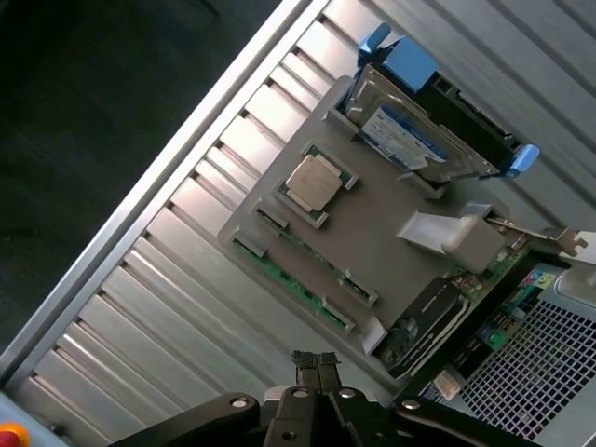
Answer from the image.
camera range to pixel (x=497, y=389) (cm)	29.0
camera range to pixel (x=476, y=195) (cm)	36.3
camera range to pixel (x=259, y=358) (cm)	38.2
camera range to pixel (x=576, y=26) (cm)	35.6
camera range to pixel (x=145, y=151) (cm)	120.8
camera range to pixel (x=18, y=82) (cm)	120.7
